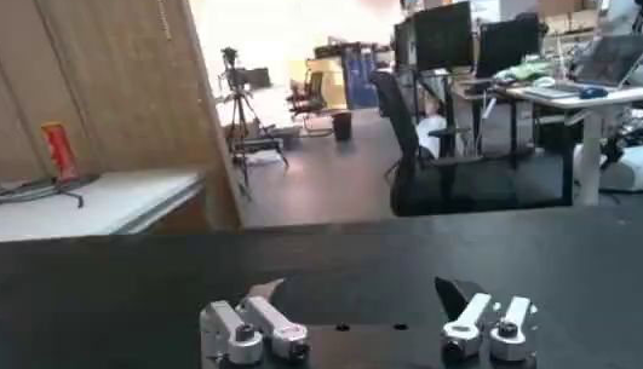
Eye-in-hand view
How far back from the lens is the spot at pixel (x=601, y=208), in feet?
about 2 feet
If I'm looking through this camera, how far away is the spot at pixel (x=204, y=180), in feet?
about 4 feet
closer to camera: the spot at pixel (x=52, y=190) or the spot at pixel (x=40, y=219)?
the spot at pixel (x=40, y=219)
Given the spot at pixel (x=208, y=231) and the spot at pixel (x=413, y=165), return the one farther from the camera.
the spot at pixel (x=413, y=165)
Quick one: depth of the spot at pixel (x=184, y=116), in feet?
about 5 feet
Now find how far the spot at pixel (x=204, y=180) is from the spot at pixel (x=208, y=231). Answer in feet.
about 2 feet
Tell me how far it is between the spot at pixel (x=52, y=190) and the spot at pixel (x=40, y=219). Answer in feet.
about 1 foot
